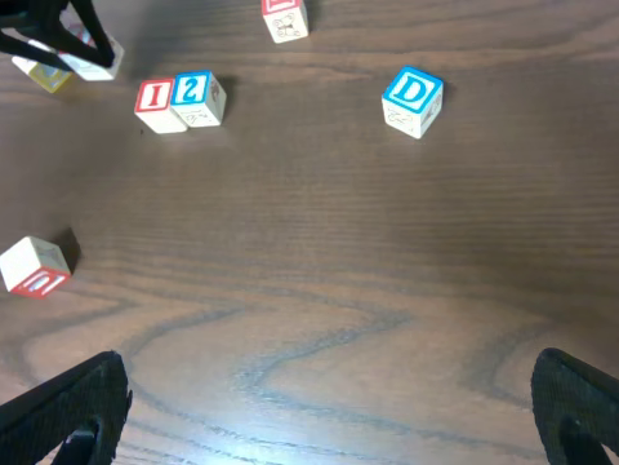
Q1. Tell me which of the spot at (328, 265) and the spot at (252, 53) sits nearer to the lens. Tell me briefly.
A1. Going with the spot at (328, 265).

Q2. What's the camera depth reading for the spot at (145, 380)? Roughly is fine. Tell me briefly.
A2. About 29cm.

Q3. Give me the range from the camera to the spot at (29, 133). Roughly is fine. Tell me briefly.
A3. Roughly 39cm.

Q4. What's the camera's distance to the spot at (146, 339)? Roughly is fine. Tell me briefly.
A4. About 29cm from the camera.

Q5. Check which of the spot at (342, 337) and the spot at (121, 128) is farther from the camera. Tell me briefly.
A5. The spot at (121, 128), by depth.

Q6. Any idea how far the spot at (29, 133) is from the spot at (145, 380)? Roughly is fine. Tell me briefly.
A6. Best guess: 26cm.

